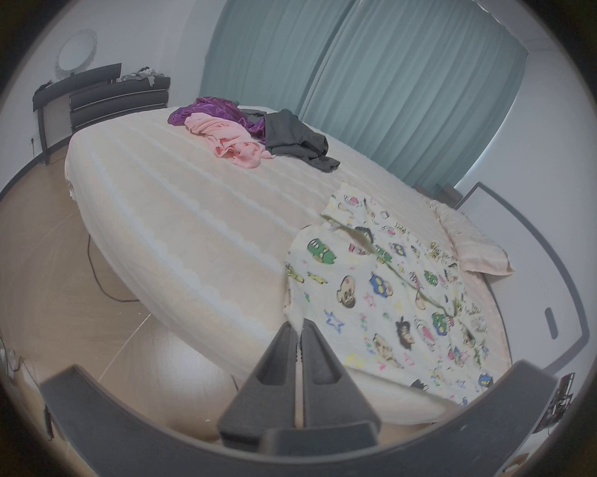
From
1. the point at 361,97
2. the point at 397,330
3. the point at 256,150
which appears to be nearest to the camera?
the point at 397,330

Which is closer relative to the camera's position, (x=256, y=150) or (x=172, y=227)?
(x=172, y=227)

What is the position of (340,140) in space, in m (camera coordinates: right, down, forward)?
(0.434, -0.973, 1.414)

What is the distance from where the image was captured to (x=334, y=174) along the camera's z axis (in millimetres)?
516

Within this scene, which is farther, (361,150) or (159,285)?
(361,150)

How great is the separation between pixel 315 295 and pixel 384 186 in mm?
756

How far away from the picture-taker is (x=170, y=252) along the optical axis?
0.527 feet

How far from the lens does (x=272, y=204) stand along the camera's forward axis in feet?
0.933

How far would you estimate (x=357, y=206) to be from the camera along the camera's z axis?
375 mm

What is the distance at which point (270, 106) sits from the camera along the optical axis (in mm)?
1399

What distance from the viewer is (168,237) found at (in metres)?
0.169

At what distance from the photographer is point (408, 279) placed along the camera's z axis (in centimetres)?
28.7

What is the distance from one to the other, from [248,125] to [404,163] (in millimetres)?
1541

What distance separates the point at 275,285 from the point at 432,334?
27.4cm

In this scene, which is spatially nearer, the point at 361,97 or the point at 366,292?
the point at 366,292

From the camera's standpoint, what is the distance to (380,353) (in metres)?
0.149

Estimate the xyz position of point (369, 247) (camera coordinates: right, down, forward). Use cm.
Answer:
(13.8, 1.7, 29.1)

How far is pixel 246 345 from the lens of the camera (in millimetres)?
144

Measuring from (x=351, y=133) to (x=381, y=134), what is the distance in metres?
0.293

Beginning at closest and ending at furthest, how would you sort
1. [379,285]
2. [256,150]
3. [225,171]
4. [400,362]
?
[400,362] < [379,285] < [225,171] < [256,150]

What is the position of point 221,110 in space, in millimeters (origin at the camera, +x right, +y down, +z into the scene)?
(-260, -445, 434)

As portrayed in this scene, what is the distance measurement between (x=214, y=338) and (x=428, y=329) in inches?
12.45

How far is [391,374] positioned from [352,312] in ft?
0.288
